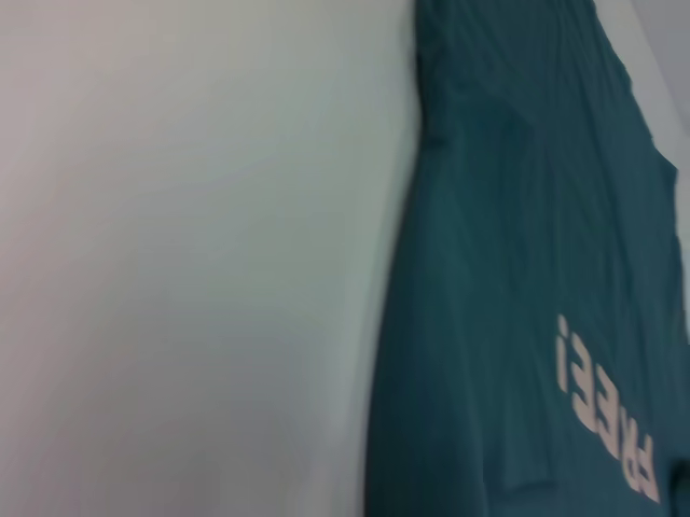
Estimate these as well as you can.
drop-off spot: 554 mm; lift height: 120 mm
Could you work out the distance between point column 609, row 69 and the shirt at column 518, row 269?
426mm
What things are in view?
A dark teal garment, a pale surface
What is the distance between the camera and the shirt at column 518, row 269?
333mm
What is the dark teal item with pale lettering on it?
A piece of clothing, likely a shirt
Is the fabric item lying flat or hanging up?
It is lying flat on the surface.
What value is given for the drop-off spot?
554 mm
